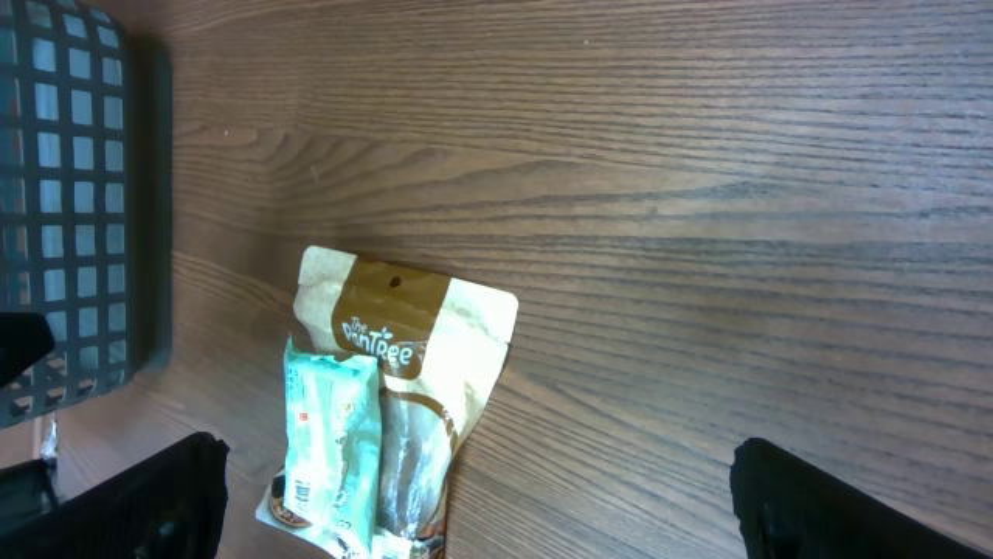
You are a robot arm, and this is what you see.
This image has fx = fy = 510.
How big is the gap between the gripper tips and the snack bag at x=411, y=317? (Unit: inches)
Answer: 8.1 inches
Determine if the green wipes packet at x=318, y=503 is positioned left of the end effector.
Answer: yes
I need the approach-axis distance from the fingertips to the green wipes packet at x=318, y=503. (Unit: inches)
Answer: 6.2 inches
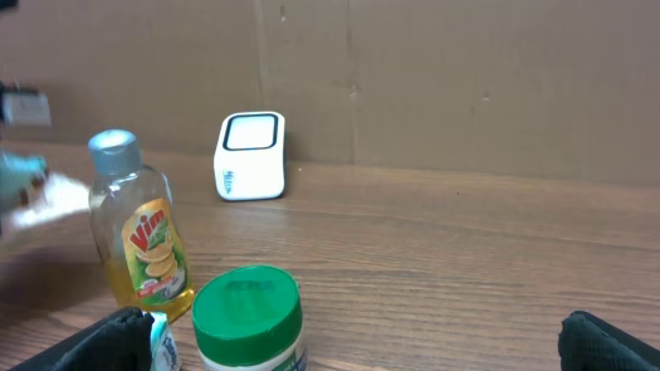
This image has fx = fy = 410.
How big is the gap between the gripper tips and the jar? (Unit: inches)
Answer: 6.8 inches
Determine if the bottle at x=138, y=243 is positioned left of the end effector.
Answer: yes
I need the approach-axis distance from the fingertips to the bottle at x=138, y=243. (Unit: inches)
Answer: 7.4 inches
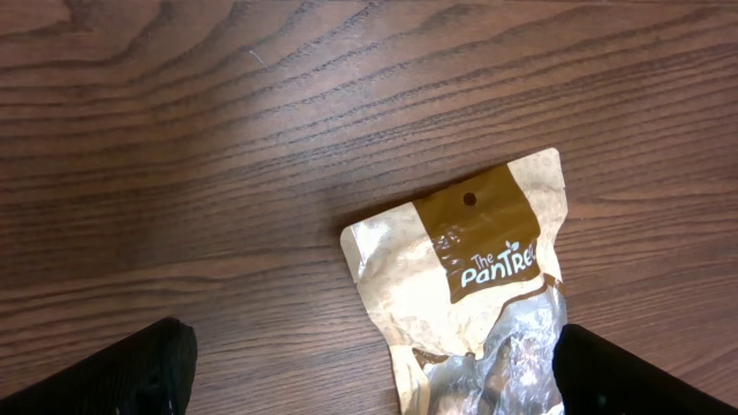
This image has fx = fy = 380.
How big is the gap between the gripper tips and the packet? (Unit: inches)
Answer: 4.2 inches
